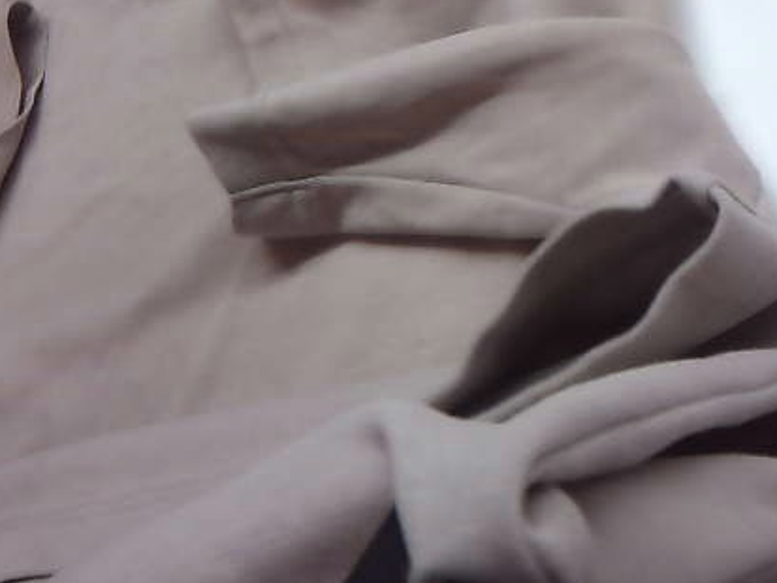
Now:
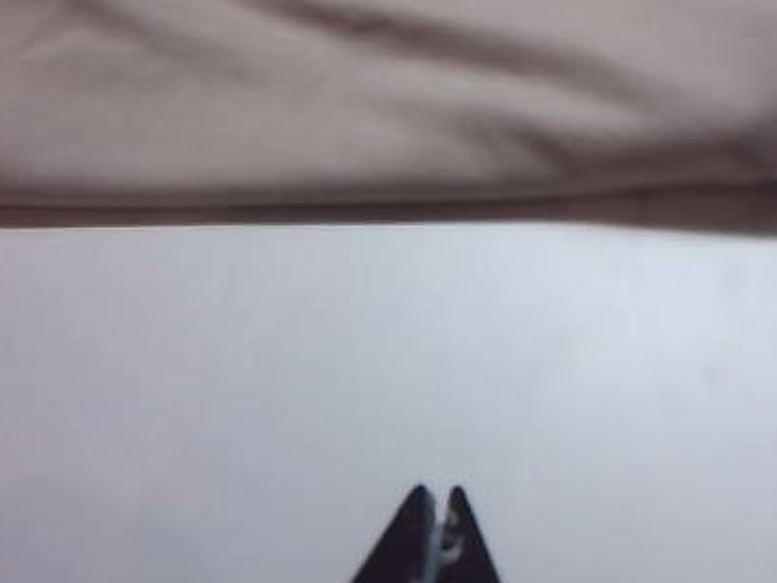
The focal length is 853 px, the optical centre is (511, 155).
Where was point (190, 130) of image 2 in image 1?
[32, 248]
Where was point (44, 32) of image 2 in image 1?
out of view
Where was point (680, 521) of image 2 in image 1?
out of view
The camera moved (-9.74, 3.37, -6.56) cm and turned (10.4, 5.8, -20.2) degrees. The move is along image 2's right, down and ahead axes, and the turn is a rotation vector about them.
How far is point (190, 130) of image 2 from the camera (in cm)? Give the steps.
Match in image 1: (32, 248)
Lens distortion: small
With the camera's turn undone = (32, 248) rotated by (-10.4, -5.8, 20.2) degrees = (-129, 212)
Shift in x = -129 − 190 = -319 px
Pixels from centre = -129 − 511 = -640 px
Depth = (focal length × move right − pixels from centre × move ahead) / shift = (853 × (-9.74) − (-640) × (-6.56)) / (-319) = (-8308.22 − 4198.4) / (-319) = -12506.62 / (-319) = 39.2 cm
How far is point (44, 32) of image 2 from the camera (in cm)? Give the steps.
Match in image 1: out of view, so can't triangulate
Depth ≈ 45.7 cm
